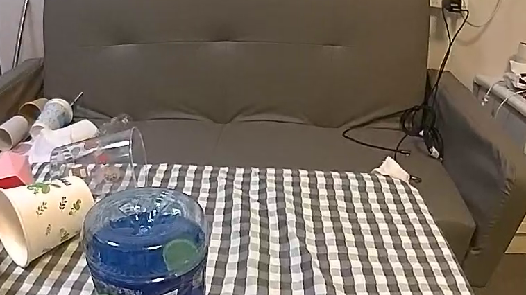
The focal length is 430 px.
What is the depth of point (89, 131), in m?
1.059
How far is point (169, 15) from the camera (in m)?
1.137
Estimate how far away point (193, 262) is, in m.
0.226
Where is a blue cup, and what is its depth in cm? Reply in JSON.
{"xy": [147, 286], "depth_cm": 21.3}
